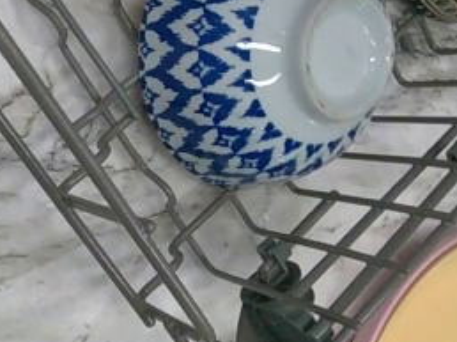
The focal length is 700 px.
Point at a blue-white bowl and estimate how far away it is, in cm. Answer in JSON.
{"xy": [264, 48], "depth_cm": 25.0}
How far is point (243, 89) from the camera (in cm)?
25.5
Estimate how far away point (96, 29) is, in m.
0.28
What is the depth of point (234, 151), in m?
0.27
